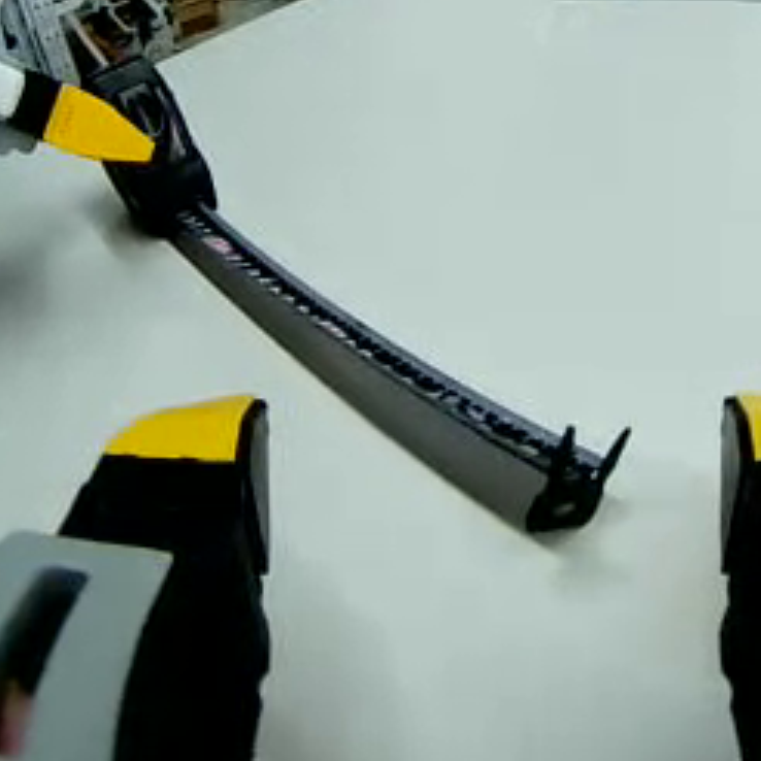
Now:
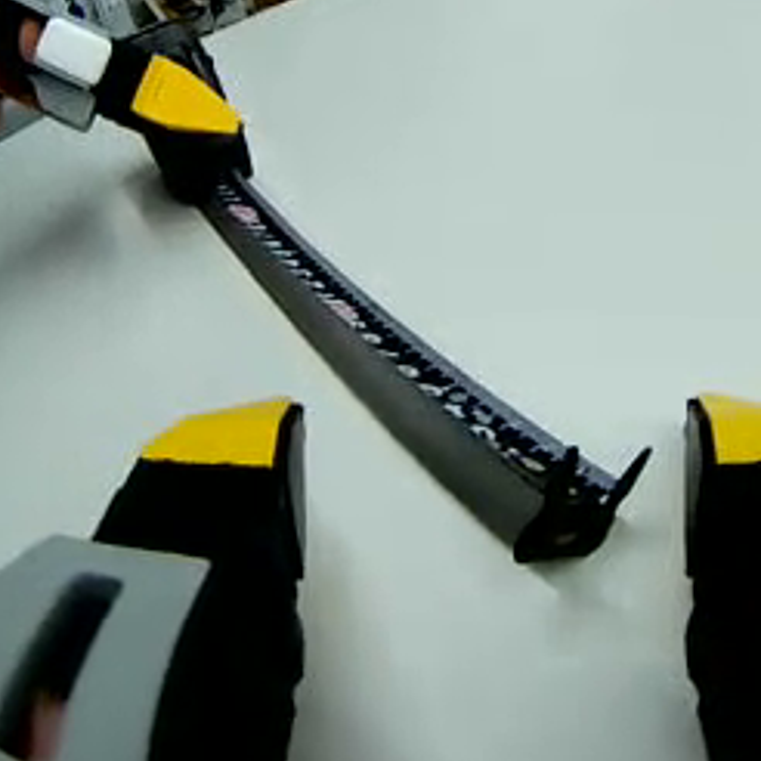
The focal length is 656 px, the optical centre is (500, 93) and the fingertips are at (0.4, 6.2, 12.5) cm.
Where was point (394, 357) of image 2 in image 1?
[386, 369]
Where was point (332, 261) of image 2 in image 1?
[313, 287]
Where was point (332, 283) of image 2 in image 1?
[316, 306]
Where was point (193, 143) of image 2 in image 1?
[153, 175]
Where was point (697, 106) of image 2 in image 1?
[641, 129]
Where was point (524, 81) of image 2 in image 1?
[474, 110]
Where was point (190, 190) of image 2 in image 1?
[157, 222]
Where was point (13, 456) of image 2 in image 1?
[11, 482]
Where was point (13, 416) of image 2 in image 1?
[6, 443]
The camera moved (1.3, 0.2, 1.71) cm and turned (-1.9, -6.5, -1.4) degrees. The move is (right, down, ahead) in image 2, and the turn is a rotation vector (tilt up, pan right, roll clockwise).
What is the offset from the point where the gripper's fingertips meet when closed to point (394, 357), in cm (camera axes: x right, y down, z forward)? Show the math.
In image 1: (386, 369)
Lens distortion: large, but it has little effect on this depth
Corrected for the turn = (386, 369) rotated by (1.9, 6.5, 1.4) degrees = (456, 338)
Disparity in x = 456 − 394 = 62 px
Pixels from centre = 456 − 500 = -44 px
Depth = (focal length × move right − pixels from centre × move ahead) ÷ disparity = (656 × 1.3 − (-44) × 1.71) ÷ 62 = (852.8 − (-75.24)) ÷ 62 = 928.04 ÷ 62 = 15.0 cm
Right of the camera ≈ -2.6 cm
Down from the camera ≈ 6.5 cm
From the fingertips = (right, down, depth) − fingertips = (-2.6, 6.5, 15.0) − (0.4, 6.2, 12.5) = (-3.0, 0.3, 2.5) cm
Between the fingers? no
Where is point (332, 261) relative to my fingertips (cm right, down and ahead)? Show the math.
In image 1: (313, 287)
Lens distortion: too large to triangulate
Estimated depth ≈ 22.1 cm
Right of the camera ≈ -5.9 cm
Down from the camera ≈ 5.9 cm
From the fingertips = (right, down, depth) − fingertips = (-5.9, 5.9, 22.1) − (0.4, 6.2, 12.5) = (-6.3, -0.3, 9.6) cm
Between the fingers? no
